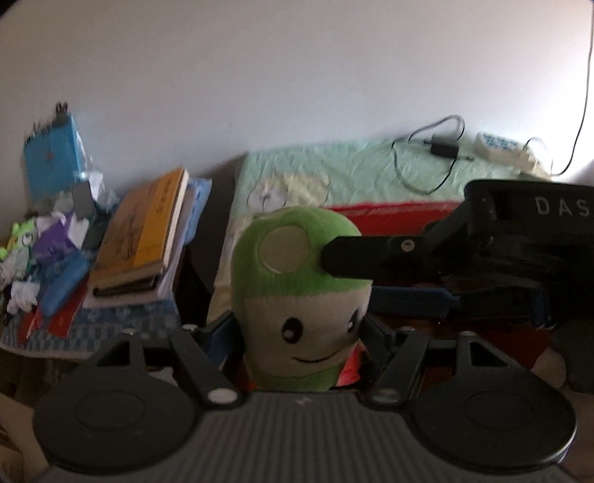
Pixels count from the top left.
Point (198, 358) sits 0.075 m from the camera.
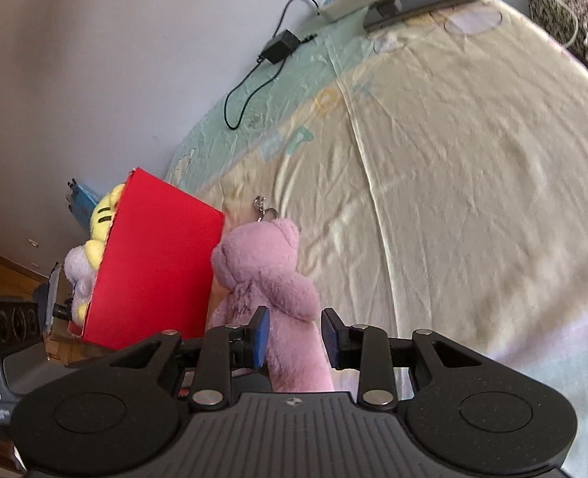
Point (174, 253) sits 0.296 m from the camera.
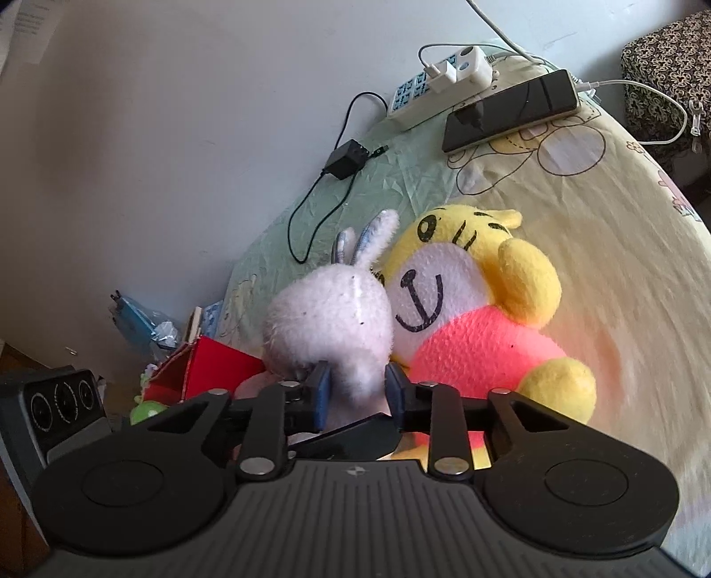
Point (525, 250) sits 0.151 m from the camera.
